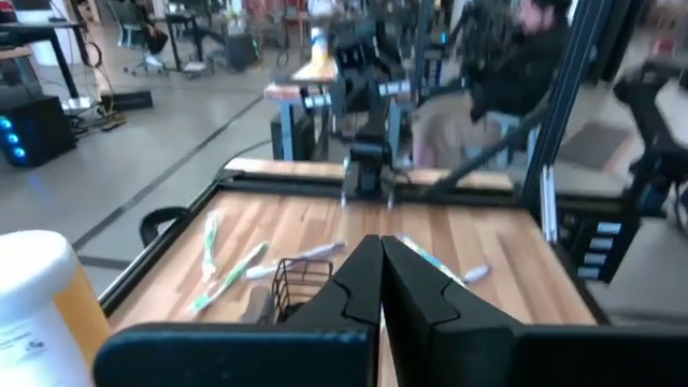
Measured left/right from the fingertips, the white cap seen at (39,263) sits 280 millimeters to the left.
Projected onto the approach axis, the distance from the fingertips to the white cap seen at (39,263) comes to 166 millimeters.
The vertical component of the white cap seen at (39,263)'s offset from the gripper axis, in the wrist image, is 103 millimeters down.
